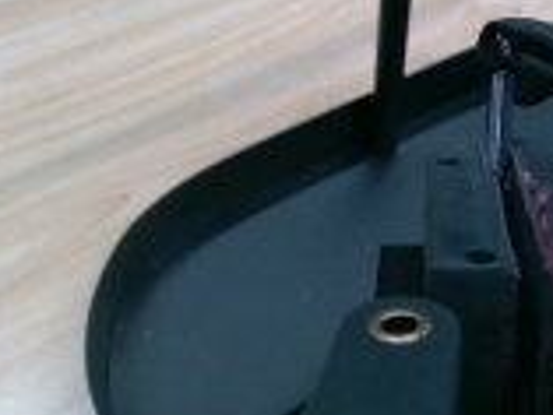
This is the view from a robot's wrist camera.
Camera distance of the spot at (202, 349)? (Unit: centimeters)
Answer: 29.2
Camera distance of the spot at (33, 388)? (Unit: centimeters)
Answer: 29.2
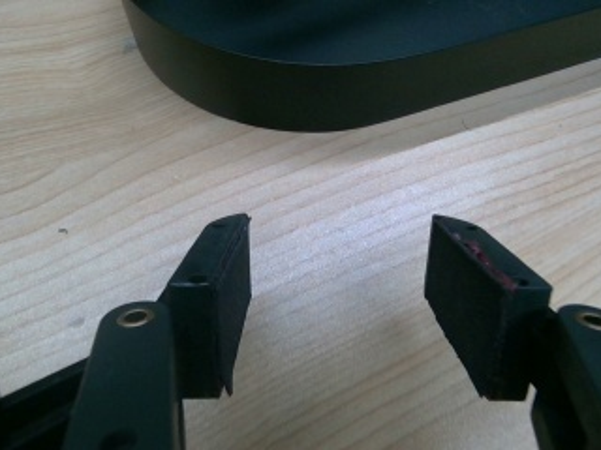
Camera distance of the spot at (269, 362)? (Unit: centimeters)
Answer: 10.8
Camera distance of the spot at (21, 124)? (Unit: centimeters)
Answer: 14.6
